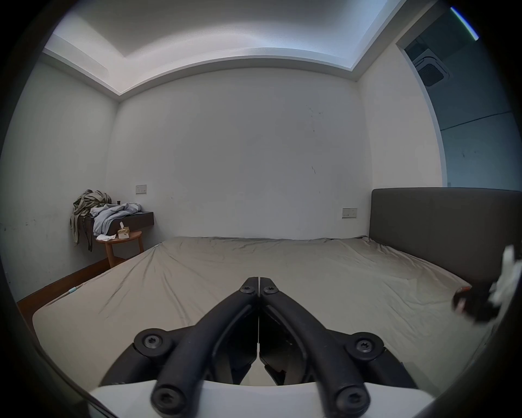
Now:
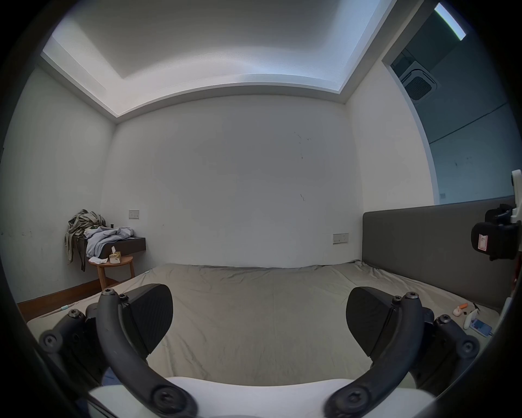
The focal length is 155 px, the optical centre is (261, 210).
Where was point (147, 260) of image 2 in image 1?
[155, 234]
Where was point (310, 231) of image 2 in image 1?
[320, 204]
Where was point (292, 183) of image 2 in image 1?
[304, 155]
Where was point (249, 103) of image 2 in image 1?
[259, 76]
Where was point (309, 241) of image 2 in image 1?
[319, 213]
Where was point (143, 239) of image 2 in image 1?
[152, 213]
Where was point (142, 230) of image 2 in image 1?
[150, 204]
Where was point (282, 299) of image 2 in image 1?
[295, 268]
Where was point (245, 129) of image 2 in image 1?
[256, 101]
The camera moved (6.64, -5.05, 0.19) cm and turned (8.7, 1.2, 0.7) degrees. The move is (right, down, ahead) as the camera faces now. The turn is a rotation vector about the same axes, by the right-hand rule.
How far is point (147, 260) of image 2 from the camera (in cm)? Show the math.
Match in image 1: (155, 234)
Lens distortion: too large to triangulate
Depth ≈ 133.6 cm
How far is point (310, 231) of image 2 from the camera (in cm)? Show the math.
Match in image 1: (320, 204)
Lens distortion: small
Corrected for the turn = (320, 204) rotated by (-8.7, -1.2, -0.7) degrees = (317, 227)
Shift in x = 317 - 310 = 7 px, too small to triangulate
Depth ≈ 137.7 cm
